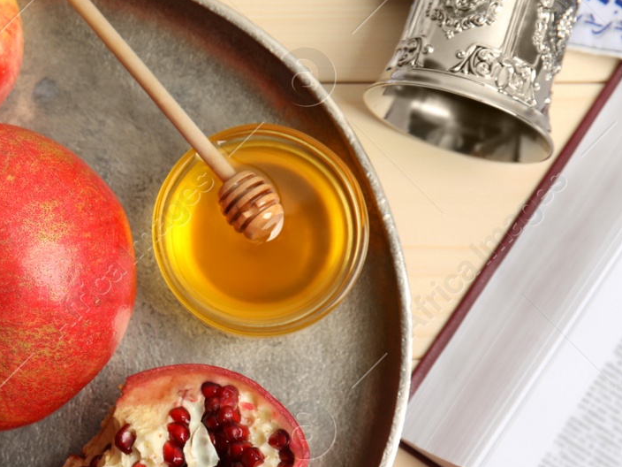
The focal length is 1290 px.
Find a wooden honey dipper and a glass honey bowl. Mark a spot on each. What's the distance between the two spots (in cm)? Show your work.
Wooden honey dipper: pixel (239, 183), depth ≈ 44.7 cm
Glass honey bowl: pixel (276, 263), depth ≈ 47.5 cm
Offset in the image plane ≈ 3.2 cm
Depth offset = 47.5 − 44.7 = 2.8 cm
Distance = √(offset in the image plane² + depth offset²) = √(3.2² + 2.8²) = 4.3 cm
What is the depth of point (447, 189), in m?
0.490
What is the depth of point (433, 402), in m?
0.484
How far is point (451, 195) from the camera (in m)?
0.490
